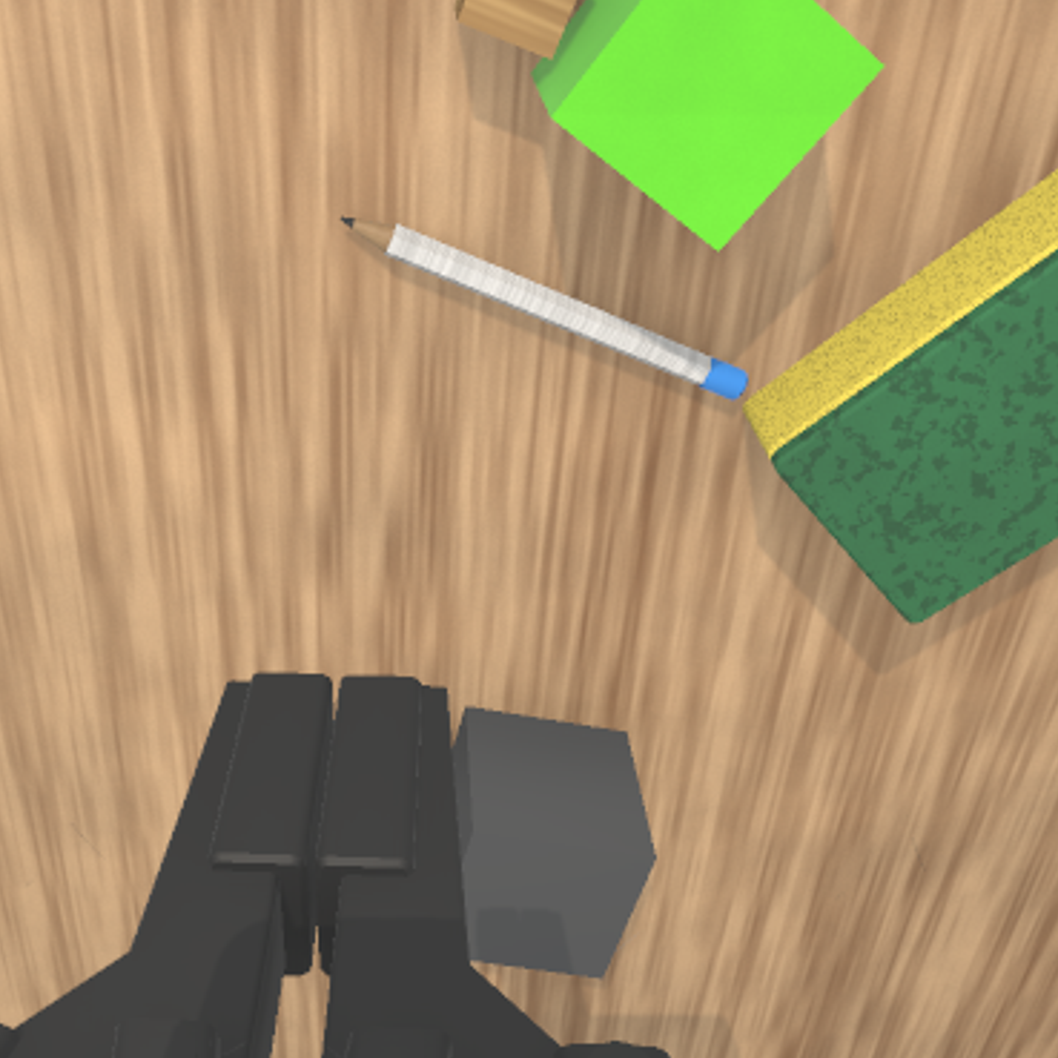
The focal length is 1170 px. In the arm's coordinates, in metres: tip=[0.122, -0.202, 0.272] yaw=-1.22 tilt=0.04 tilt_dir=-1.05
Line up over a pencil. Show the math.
Pencil: pixel (551, 308)
Spot straight below the gripper: (381, 176)
Error right in the image: about 0.045 m
Error up in the image: about -0.031 m
Image right, in the arm's axes = (cos(yaw), sin(yaw)) = (cos(-1.22), sin(-1.22)) = (0.344, -0.939)
Image up, in the arm's axes = (-sin(yaw), cos(yaw)) = (0.939, 0.344)
Move = error right * image right + error up * image up = 0.045 * (0.344, -0.939) + (-0.031) * (0.939, 0.344) = (-0.014, -0.053) m
Goal = tip + move = (0.122, -0.202) + (-0.014, -0.053) = (0.108, -0.255) m
Distance to move = sqrt((-0.014)^2 + (-0.053)^2) = 0.055 m
Lined up before moving (within 0.02 m)? 0.055 >= 0.02, so no
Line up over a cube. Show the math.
Cube: pixel (701, 70)
Spot straight below the gripper: (381, 176)
Error right in the image: about 0.066 m
Error up in the image: about 0.034 m
Image right, in the arm's axes = (cos(yaw), sin(yaw)) = (cos(-1.22), sin(-1.22)) = (0.344, -0.939)
Image up, in the arm's axes = (-sin(yaw), cos(yaw)) = (0.939, 0.344)
Move = error right * image right + error up * image up = 0.066 * (0.344, -0.939) + 0.034 * (0.939, 0.344) = (0.055, -0.050) m
Goal = tip + move = (0.122, -0.202) + (0.055, -0.050) = (0.177, -0.252) m
Distance to move = sqrt(0.055^2 + (-0.050)^2) = 0.074 m
Lined up before moving (within 0.02 m)? 0.074 >= 0.02, so no
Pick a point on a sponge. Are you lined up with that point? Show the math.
Sponge: pixel (1022, 382)
Spot straight below the gripper: (381, 176)
Error right in the image: about 0.157 m
Error up in the image: about -0.038 m
Image right, in the arm's axes = (cos(yaw), sin(yaw)) = (cos(-1.22), sin(-1.22)) = (0.344, -0.939)
Image up, in the arm's axes = (-sin(yaw), cos(yaw)) = (0.939, 0.344)
Move = error right * image right + error up * image up = 0.157 * (0.344, -0.939) + (-0.038) * (0.939, 0.344) = (0.018, -0.160) m
Goal = tip + move = (0.122, -0.202) + (0.018, -0.160) = (0.140, -0.362) m
Distance to move = sqrt(0.018^2 + (-0.160)^2) = 0.161 m
Lined up (within 0.02 m)? 0.161 >= 0.02, so no
